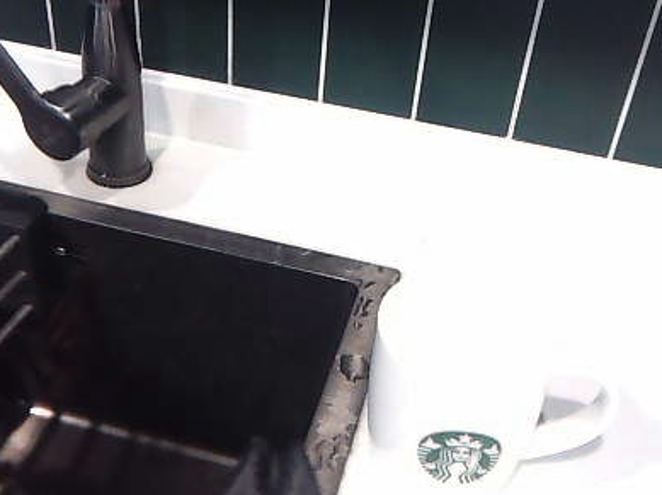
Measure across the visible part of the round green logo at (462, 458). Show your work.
Actual size ~ 3.8 cm
Edge pixels: (417, 458), (499, 458)
Size in the image = 499 - 417 = 82 px
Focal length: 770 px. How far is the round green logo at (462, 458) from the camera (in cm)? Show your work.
Distance from the camera = focal length * actual size / size in the image = 770 * 3.8 / 82 = 35.7 cm
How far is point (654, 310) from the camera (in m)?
0.54
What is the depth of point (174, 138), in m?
0.67
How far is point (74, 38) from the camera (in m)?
0.65
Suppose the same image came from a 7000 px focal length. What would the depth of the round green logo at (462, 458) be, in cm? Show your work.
Distance from the camera = focal length * actual size / size in the image = 7000 * 3.8 / 82 = 324.4 cm
